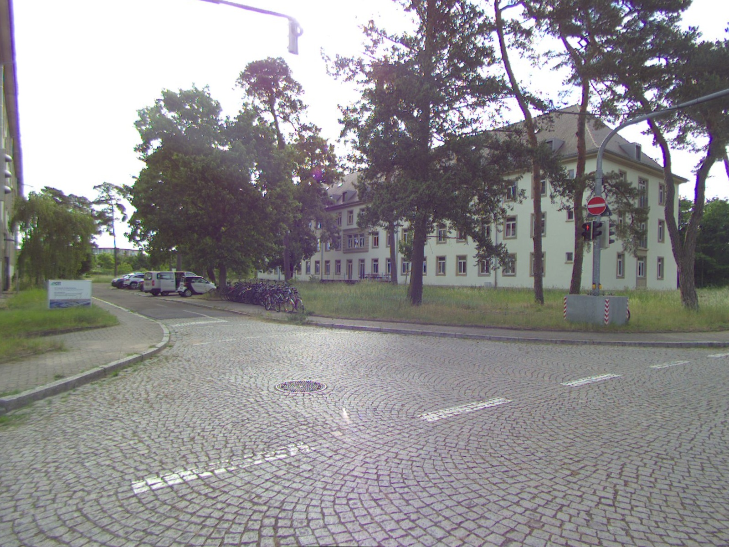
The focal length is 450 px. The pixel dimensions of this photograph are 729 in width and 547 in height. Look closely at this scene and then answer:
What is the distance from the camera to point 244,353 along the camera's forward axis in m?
8.69

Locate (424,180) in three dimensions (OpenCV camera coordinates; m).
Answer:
(2.00, -3.02, 15.30)

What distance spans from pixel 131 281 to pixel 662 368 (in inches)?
1890

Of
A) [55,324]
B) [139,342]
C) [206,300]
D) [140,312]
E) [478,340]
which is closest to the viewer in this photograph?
[139,342]

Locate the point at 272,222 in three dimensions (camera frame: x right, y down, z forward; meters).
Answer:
(-5.90, -3.14, 28.30)

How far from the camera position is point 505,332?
12828mm

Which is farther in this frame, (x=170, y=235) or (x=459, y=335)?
(x=170, y=235)

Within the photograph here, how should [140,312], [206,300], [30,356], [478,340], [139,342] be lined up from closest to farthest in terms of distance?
1. [30,356]
2. [139,342]
3. [478,340]
4. [140,312]
5. [206,300]

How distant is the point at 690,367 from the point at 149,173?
26304 millimetres

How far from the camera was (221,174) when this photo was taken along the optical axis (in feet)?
83.1

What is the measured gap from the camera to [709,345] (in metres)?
11.8

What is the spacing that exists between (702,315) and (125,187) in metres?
28.4

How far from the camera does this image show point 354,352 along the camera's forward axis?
902cm

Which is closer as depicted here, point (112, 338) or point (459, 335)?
point (112, 338)

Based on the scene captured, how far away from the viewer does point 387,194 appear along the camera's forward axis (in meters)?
16.0

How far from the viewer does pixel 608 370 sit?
7.61 m

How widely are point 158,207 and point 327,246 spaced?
44685 mm

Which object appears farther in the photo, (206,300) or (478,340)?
(206,300)

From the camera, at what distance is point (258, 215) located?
28.3 m

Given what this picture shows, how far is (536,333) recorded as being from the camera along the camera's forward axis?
1289 cm

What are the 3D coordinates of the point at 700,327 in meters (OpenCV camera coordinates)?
(10.83, 1.70, 15.12)

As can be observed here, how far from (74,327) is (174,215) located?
539 inches

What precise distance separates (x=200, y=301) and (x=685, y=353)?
69.3 ft
